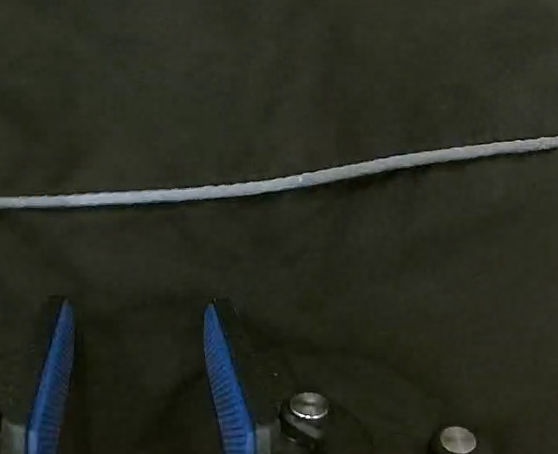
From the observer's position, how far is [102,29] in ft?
0.43

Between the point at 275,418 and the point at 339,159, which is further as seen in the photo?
the point at 339,159

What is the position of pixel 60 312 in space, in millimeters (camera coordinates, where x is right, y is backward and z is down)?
(-46, -101, 19)

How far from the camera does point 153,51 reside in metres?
0.13

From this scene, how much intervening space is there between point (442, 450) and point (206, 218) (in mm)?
82

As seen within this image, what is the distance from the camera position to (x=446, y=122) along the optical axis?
0.460 feet

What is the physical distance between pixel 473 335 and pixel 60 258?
0.372ft

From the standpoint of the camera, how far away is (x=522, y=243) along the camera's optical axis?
0.14 m

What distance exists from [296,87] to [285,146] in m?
0.02

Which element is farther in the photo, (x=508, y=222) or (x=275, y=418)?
(x=508, y=222)

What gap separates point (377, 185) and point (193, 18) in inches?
2.76

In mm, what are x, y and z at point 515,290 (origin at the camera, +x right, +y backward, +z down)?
(69, -133, 19)

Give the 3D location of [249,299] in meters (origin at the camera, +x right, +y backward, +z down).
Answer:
(-0.007, -0.127, 0.018)

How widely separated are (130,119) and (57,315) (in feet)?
0.19

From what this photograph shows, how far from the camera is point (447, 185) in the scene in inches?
5.40

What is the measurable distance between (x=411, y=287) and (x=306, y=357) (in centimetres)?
3.3

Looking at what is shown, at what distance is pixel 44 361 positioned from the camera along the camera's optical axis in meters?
0.08

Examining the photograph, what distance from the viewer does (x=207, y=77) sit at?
0.439 ft

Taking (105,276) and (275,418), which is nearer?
(275,418)

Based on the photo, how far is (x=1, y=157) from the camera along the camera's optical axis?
123 millimetres

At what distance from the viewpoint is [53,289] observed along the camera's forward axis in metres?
0.12
